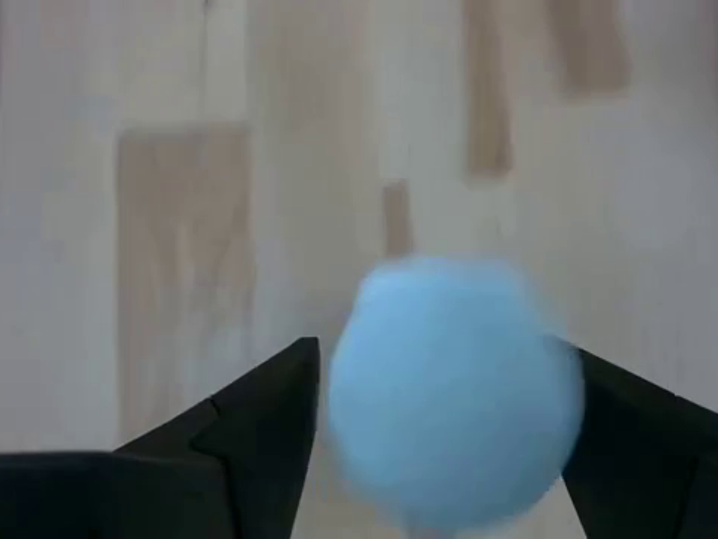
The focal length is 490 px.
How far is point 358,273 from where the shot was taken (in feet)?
0.535

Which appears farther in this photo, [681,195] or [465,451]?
[681,195]

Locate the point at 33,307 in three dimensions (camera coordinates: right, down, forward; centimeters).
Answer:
(-11.0, 1.3, 16.8)

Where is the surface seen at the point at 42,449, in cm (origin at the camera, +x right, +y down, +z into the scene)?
(-10.5, 6.0, 16.3)

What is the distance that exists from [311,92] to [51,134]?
0.093 m

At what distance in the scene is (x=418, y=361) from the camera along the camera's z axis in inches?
3.05

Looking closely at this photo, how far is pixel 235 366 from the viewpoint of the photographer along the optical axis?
0.533 ft

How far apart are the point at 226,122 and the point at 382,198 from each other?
6.1cm

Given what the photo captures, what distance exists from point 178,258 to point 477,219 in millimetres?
102

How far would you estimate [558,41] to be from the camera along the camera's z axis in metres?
0.167

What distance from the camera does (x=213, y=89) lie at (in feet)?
0.567

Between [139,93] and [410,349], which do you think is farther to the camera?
[139,93]

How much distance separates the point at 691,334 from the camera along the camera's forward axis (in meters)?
0.155

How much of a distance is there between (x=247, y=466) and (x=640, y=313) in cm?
14.3

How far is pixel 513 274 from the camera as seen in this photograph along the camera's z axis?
0.160 m

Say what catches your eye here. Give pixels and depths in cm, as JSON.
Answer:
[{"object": "large white bottle", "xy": [453, 393], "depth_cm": 7.6}]

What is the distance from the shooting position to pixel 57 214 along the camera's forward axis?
171mm
